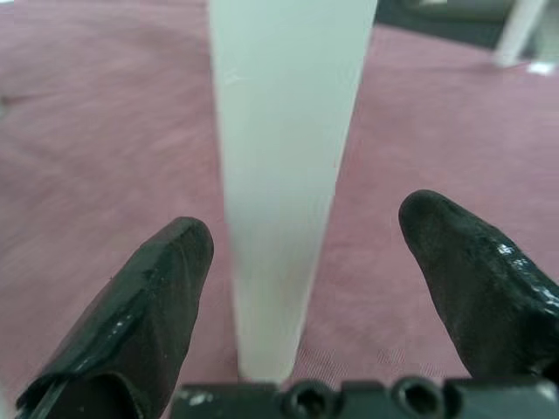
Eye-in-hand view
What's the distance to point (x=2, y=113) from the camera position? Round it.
12 inches from the camera.

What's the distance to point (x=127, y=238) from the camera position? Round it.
8 inches from the camera.

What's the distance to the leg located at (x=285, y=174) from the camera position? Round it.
3 inches from the camera.

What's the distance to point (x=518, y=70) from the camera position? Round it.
21 inches from the camera.

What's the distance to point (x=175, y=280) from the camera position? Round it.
3 inches from the camera.

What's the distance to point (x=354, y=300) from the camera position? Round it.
7 inches from the camera.

